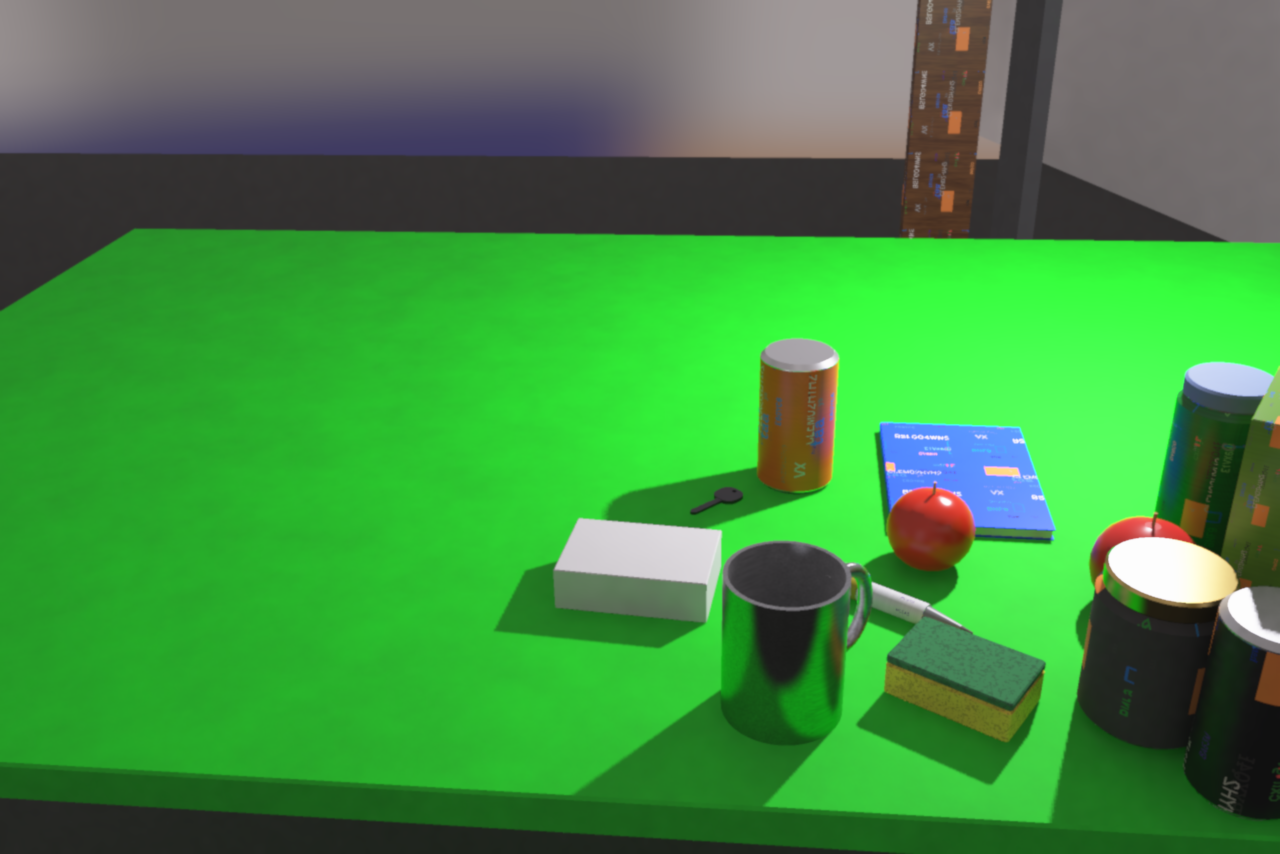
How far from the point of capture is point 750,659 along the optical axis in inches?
29.29

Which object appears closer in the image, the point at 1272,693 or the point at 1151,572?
the point at 1272,693

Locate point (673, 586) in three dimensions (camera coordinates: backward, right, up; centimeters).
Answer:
(-87.4, 2.4, -11.5)

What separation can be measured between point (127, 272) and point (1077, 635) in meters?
1.314

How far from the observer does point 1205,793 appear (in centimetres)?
70.7

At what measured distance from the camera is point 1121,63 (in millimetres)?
4505

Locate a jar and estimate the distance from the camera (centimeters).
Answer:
[1208,449], 89.6 centimeters

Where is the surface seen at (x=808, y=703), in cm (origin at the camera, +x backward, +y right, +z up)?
(-75.1, 10.4, -17.1)

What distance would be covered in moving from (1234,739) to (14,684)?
77.7 cm

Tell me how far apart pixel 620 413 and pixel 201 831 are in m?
0.986

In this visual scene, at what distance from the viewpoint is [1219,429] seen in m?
0.886

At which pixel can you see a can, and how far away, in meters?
(797,415), 1.016 meters

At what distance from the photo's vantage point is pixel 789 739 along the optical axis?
2.496ft

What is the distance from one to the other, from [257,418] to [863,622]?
0.679 metres

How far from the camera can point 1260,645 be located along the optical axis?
0.652 meters

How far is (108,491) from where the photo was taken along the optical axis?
1080 mm

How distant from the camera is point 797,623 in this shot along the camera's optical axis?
72.2 cm

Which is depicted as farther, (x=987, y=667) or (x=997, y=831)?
(x=987, y=667)

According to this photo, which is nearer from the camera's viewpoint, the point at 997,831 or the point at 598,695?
the point at 997,831
